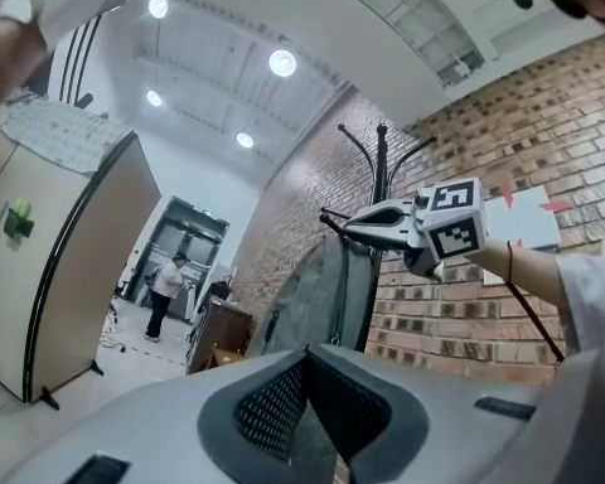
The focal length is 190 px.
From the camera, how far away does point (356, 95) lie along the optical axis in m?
2.365

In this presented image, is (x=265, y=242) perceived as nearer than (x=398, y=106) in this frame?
No

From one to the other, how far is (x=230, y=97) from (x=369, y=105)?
3622 millimetres

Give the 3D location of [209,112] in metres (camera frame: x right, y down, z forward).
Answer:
(-2.369, -3.375, 4.170)

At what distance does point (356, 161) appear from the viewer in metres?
1.460

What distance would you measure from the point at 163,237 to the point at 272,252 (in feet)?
10.423

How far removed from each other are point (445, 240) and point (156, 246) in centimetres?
481.2

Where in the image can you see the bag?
(333,295)

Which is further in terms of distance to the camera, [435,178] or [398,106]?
[398,106]

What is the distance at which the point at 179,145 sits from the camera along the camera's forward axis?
414.3 cm

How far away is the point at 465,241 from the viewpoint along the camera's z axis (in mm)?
172

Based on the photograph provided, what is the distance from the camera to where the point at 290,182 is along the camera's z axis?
311.2cm

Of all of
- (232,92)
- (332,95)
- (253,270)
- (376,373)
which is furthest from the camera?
(232,92)

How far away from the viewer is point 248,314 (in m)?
1.676

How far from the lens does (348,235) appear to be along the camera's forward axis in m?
0.294

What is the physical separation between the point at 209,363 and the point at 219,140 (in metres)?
5.421

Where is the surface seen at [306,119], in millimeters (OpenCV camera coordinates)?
(99, -2826, 3991)

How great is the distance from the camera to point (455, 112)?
74.7 centimetres
